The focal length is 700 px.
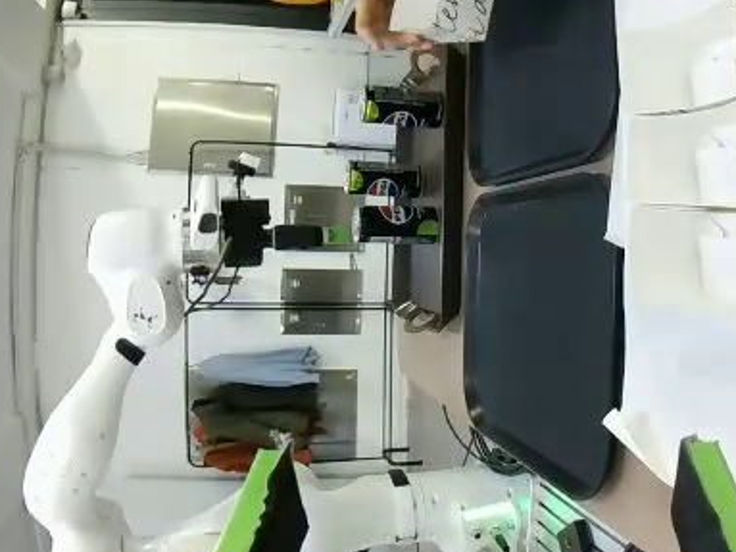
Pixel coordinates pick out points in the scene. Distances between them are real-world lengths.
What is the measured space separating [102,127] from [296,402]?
72.78 inches

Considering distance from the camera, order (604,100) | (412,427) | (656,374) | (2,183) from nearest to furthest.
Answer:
(656,374)
(604,100)
(2,183)
(412,427)

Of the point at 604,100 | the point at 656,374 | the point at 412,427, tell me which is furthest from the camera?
the point at 412,427

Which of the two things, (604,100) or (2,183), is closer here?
(604,100)

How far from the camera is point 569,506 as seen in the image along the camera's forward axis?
2.787 ft

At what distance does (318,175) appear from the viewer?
3781 mm

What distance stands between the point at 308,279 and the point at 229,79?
1.174 m

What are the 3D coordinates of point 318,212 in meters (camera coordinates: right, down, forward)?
(-0.278, -0.345, 3.806)

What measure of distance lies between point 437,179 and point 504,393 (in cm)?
36.2

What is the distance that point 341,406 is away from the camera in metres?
3.870

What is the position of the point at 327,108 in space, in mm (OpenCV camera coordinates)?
(-234, -913, 3751)

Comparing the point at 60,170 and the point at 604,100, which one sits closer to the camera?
the point at 604,100

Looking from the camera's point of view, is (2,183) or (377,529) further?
(2,183)

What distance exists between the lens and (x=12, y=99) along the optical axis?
3.161m

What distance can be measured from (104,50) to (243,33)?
78.5 centimetres

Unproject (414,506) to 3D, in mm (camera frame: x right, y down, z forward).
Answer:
(63, 348, 1011)

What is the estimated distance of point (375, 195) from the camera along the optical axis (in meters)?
1.006

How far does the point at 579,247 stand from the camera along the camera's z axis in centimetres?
54.8

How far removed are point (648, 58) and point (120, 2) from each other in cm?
376.4

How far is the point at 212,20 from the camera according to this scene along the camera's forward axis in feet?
11.846

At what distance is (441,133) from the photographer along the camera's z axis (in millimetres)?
938

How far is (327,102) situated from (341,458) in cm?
199.0

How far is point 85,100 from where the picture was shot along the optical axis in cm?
354.5
